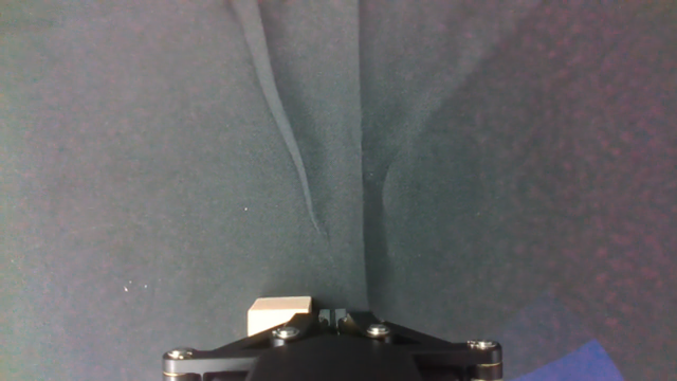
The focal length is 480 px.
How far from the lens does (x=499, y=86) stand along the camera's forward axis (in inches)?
10.34

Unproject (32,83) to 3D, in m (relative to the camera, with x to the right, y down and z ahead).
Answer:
(-0.170, -0.057, 0.263)

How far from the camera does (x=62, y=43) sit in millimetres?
263

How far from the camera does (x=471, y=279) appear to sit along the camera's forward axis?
0.26 meters

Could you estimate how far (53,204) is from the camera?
26.2cm

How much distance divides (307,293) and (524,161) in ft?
0.46

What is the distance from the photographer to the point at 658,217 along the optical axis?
261mm

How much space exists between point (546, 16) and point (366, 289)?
0.18m

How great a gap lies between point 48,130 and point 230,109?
0.328 feet

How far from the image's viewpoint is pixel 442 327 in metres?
0.26

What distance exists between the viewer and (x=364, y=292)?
260 millimetres

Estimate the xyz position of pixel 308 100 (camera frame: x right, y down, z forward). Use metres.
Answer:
(-0.018, -0.047, 0.262)

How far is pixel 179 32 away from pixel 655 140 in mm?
267

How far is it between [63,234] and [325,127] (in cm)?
15.4

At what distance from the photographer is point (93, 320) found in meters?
0.26

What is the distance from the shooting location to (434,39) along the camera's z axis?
263 millimetres

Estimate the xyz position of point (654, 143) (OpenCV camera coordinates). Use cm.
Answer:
(17.1, -2.3, 26.2)
